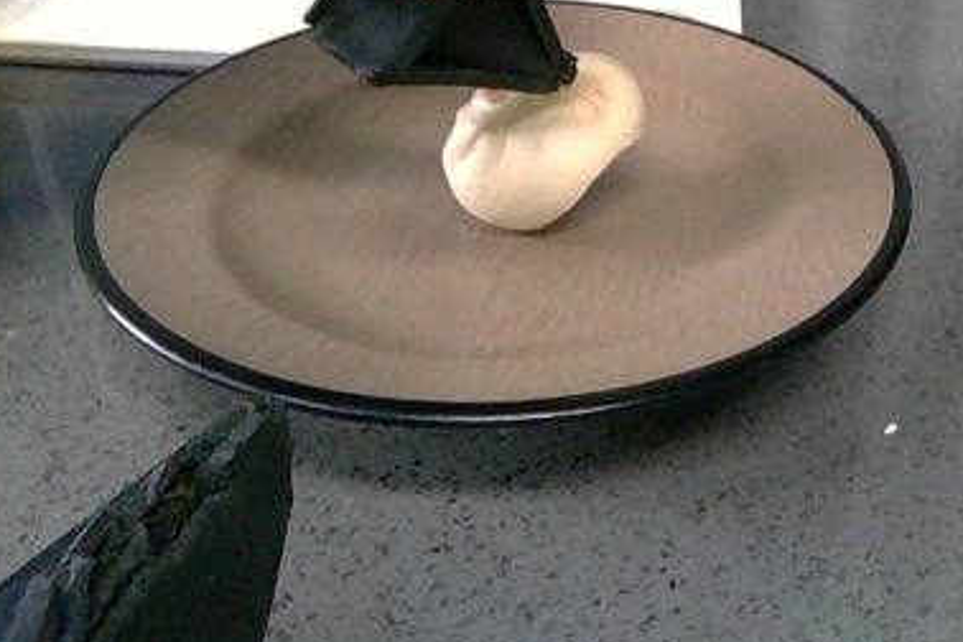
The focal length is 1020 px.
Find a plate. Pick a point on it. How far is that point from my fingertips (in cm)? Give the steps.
Where the fingertips would meet: at (679, 429), depth ≈ 10.0 cm
Plate: at (273, 228), depth ≈ 28.7 cm
Forward = object depth − fingertip depth = 28.7 − 10.0 = 18.7 cm
Right of the fingertips ≈ -10.0 cm
Down from the fingertips ≈ -1.5 cm
Total distance = √(forward² + right² + down²) = √(18.7² + (-10.0)² + (-1.5)²) = 21.3 cm
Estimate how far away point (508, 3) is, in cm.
25.8
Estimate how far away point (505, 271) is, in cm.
28.0
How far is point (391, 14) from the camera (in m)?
0.23
